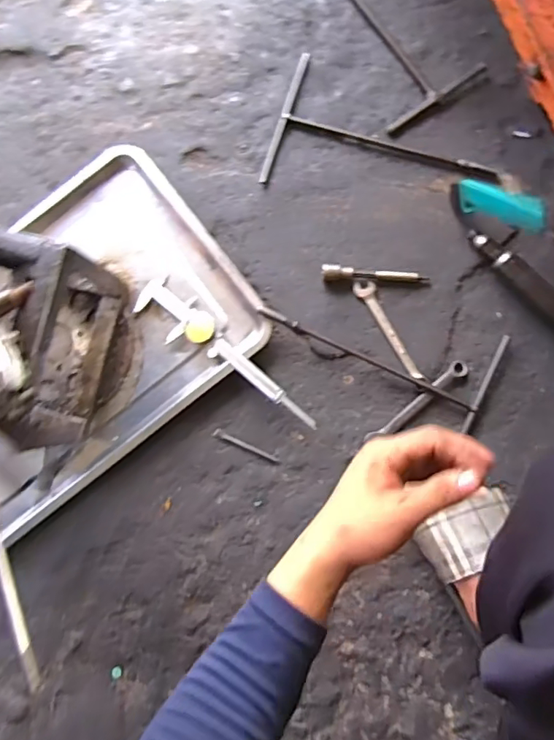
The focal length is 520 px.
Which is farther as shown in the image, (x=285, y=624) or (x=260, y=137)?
(x=260, y=137)

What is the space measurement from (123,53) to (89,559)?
705mm

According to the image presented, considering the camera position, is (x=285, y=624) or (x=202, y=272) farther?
(x=202, y=272)

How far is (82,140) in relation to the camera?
2.360ft

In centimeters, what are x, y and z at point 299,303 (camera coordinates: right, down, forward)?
(2.8, -8.8, 67.6)

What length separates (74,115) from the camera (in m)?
0.72

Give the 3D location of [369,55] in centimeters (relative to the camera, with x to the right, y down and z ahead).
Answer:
(12.6, -43.4, 70.0)

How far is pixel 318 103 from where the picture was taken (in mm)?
699

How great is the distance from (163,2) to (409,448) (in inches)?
28.37

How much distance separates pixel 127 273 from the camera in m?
0.67

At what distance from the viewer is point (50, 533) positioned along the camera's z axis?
0.67m

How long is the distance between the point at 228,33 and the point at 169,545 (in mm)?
706

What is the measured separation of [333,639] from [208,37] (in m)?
0.82

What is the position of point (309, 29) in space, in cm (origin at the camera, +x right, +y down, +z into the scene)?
(4.5, -47.9, 70.7)

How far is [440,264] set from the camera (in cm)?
68.0

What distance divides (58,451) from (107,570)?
166mm

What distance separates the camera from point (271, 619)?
0.38 meters

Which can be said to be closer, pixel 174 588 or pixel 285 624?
pixel 285 624

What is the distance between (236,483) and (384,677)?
0.936 ft

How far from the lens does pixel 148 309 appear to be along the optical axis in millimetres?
691

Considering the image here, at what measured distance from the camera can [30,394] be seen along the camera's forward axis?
0.44m
